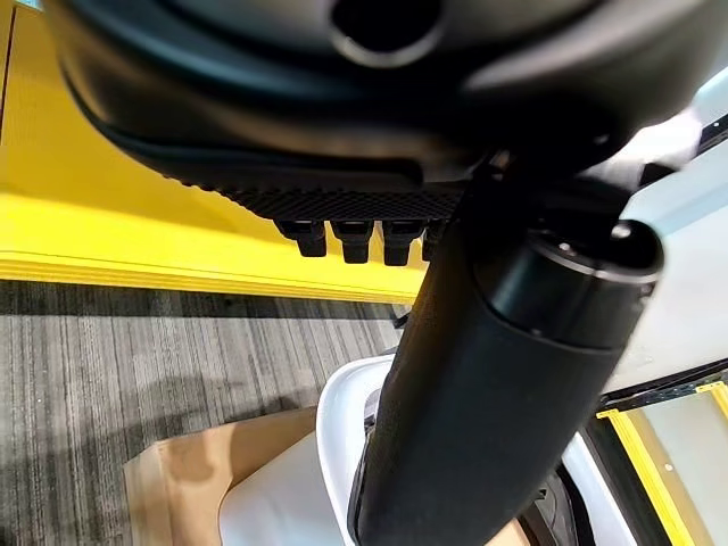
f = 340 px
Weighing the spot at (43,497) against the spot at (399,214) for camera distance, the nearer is the spot at (399,214).
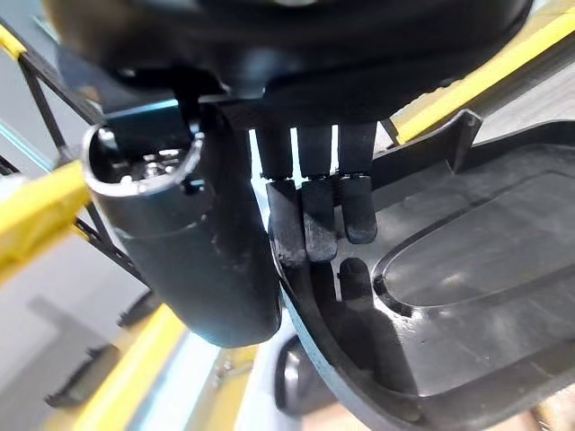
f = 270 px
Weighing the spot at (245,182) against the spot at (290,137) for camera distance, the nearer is the spot at (245,182).
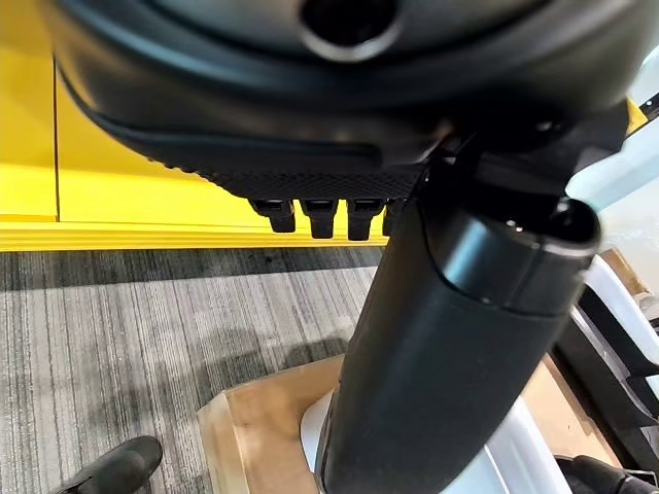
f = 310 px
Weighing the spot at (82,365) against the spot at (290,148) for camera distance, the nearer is the spot at (290,148).
